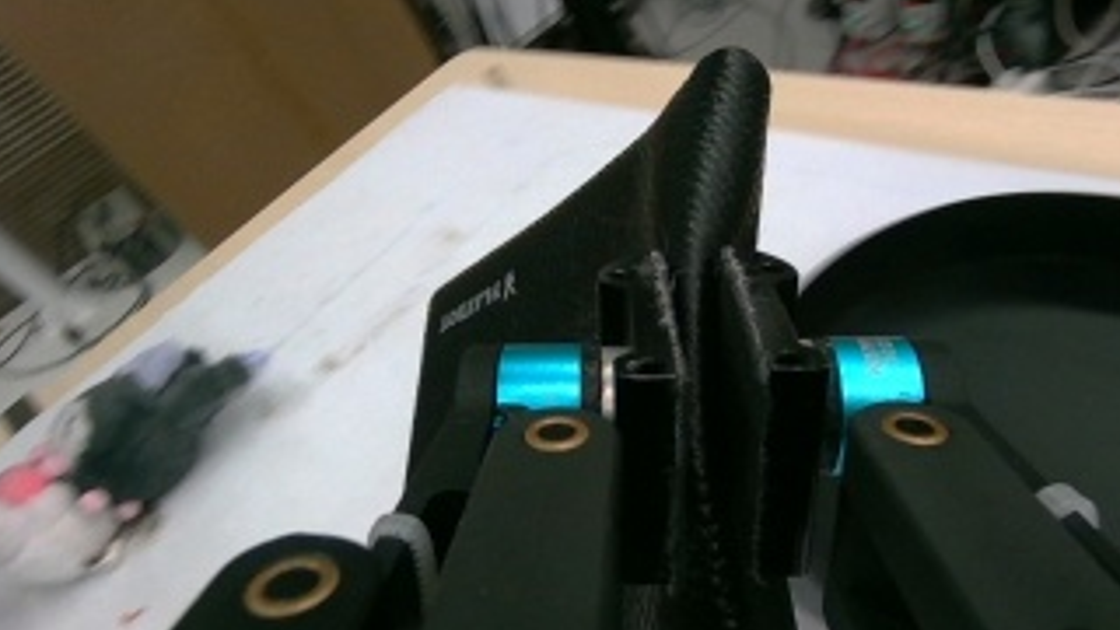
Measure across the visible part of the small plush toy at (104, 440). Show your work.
Real span ≈ 5.7 cm
Opposite edges: (70, 405), (160, 498)
Apparent span = √((160 - 70)² + (498 - 405)²) = 129 px
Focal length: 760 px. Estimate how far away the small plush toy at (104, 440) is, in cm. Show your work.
Depth = focal length × real span / apparent span = 760 × 5.7 / 129 = 33.6 cm
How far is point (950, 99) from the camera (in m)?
0.369
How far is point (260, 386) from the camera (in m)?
0.399
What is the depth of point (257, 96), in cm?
167.2
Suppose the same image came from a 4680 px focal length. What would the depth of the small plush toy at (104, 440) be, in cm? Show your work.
Depth = focal length × real span / apparent span = 4680 × 5.7 / 129 = 206.8 cm
